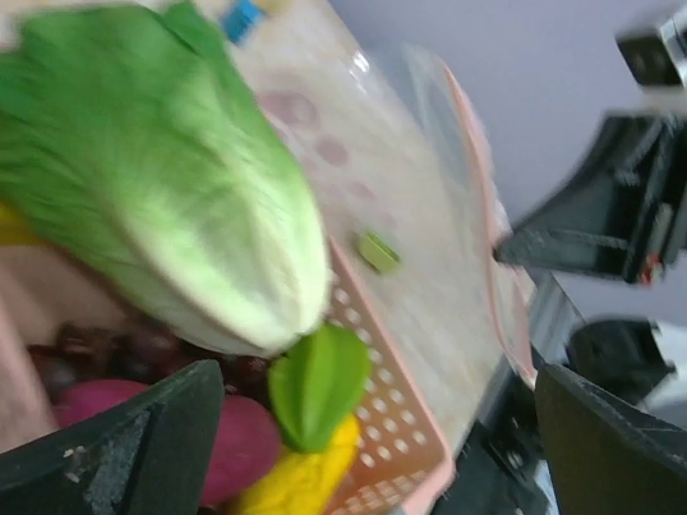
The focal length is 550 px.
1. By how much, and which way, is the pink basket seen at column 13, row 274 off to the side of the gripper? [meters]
From here, 0.191 meters to the left.
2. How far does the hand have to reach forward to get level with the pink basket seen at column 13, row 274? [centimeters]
Roughly 11.8 centimeters ahead of the tips.
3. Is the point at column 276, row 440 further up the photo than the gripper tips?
No.
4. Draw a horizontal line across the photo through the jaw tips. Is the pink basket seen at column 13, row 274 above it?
Yes.
